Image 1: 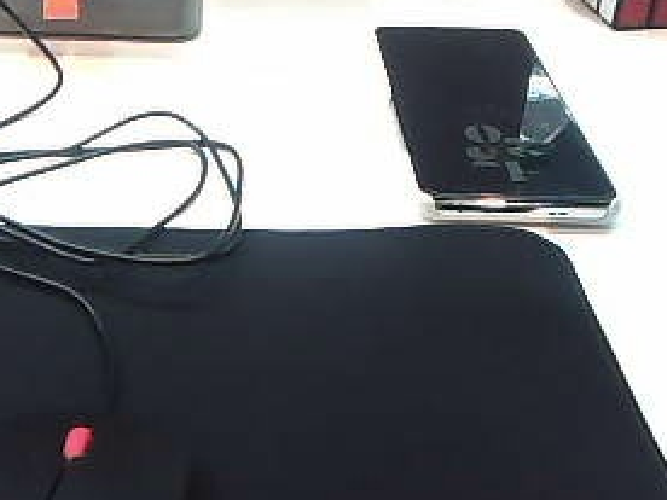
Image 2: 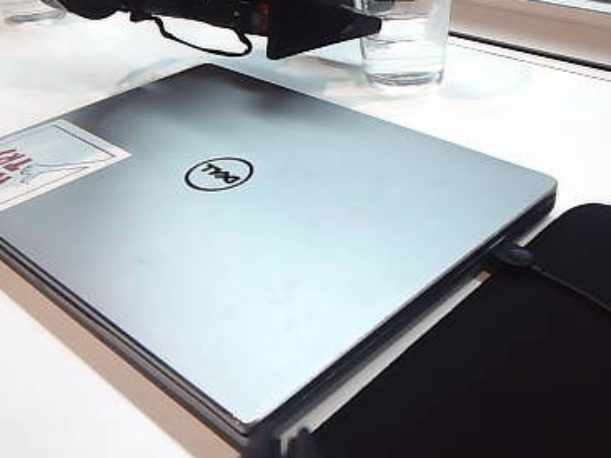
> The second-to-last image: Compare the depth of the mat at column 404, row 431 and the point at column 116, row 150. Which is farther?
point at column 116, row 150
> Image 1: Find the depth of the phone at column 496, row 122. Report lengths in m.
0.469
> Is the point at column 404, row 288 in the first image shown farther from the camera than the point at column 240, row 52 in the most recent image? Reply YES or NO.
NO
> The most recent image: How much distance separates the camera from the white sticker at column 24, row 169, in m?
0.474
